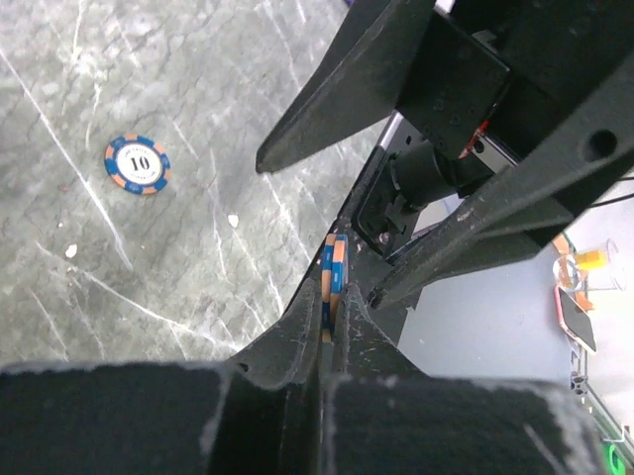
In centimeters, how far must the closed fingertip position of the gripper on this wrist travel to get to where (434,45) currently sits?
10.5

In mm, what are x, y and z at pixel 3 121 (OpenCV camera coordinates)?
(-168, -62, 243)

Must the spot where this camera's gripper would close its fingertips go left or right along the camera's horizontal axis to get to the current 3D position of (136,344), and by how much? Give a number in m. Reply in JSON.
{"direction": "left", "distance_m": 0.111}

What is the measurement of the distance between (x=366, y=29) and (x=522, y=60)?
0.056 metres

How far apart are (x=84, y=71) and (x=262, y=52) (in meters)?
0.157

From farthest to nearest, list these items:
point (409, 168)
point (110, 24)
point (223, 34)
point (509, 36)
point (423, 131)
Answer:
1. point (409, 168)
2. point (223, 34)
3. point (110, 24)
4. point (423, 131)
5. point (509, 36)

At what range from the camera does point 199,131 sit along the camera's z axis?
1.058 ft

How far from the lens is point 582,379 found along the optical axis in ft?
2.219

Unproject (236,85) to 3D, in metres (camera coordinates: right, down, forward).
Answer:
(-0.065, -0.124, 0.357)

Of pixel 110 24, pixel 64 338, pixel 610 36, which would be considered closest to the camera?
pixel 610 36

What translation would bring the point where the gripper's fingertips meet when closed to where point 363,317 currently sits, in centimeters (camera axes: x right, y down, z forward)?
(0.5, 0.2, -4.1)

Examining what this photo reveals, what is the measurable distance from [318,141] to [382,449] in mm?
149

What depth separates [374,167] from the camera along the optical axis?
44.8cm

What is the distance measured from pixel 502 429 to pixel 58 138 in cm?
29.0

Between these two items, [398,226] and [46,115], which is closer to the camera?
[46,115]

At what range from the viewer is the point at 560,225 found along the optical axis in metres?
0.153

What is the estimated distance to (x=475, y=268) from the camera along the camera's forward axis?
0.155m

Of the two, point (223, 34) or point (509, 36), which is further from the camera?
point (223, 34)

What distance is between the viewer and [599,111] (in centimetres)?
11.0

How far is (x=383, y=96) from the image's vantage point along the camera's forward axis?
0.582 feet

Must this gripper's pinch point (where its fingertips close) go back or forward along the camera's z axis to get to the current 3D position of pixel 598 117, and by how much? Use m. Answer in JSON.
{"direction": "back", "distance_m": 0.039}

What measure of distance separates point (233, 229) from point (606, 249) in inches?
28.18

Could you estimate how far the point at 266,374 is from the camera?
7.4 cm

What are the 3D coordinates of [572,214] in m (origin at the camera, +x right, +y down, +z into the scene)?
(0.092, -0.008, 0.146)

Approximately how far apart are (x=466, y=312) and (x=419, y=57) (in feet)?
1.251

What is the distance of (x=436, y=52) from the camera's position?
0.168 m

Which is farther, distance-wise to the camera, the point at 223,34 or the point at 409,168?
the point at 409,168
